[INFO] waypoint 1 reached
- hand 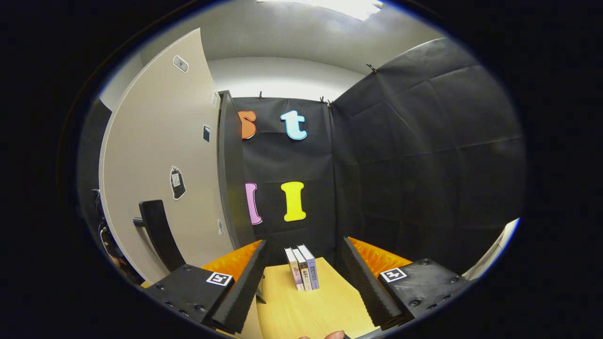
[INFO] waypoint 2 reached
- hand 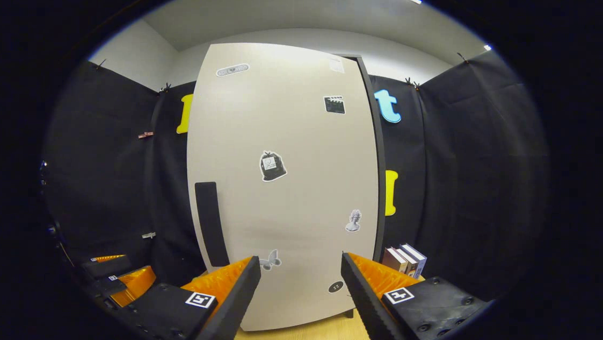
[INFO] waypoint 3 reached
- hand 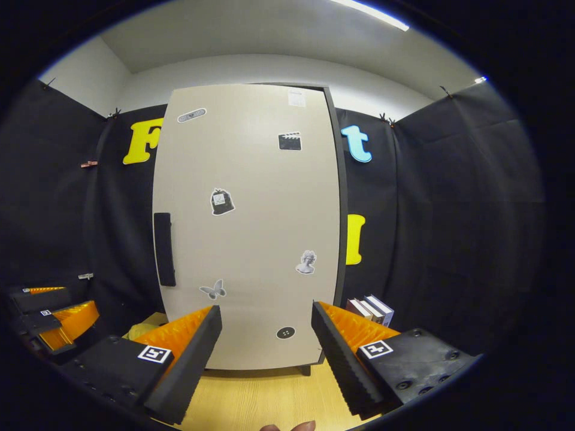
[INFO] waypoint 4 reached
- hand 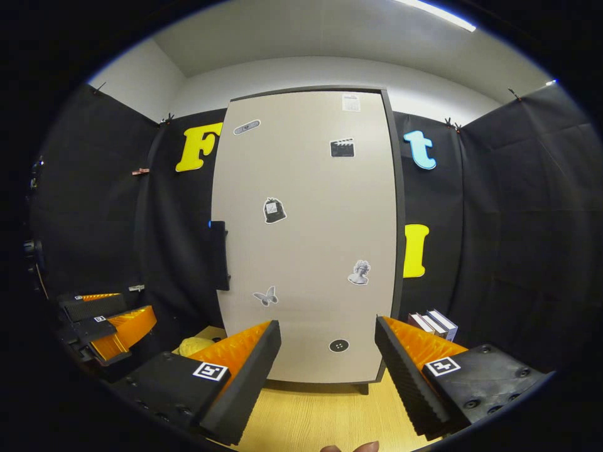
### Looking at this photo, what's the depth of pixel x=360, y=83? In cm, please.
97.7 cm

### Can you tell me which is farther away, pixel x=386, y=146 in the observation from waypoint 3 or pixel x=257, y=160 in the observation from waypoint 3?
pixel x=386, y=146 in the observation from waypoint 3

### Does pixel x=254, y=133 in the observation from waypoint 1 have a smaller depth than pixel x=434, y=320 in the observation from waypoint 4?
no

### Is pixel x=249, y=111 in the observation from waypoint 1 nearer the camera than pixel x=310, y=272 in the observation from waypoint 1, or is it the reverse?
pixel x=310, y=272 in the observation from waypoint 1

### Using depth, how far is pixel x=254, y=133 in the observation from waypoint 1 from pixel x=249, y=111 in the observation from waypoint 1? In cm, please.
21.5 cm

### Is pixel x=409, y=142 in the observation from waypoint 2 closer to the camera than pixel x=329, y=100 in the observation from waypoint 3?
no

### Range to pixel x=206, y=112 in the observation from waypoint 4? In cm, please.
79.5 cm

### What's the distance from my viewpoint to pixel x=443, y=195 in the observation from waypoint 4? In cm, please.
96.5 cm

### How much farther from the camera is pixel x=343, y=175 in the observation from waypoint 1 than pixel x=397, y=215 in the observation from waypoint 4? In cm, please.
77.0 cm

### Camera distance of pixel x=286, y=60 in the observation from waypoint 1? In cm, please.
128.5 cm

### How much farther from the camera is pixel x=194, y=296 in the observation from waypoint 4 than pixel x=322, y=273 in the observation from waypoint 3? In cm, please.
37.4 cm

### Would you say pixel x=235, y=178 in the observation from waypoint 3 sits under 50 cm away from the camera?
yes

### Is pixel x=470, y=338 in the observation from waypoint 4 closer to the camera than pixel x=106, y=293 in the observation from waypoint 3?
no

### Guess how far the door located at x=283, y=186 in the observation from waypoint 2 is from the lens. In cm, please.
29.1 cm

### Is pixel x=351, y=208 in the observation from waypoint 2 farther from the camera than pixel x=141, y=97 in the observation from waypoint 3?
no

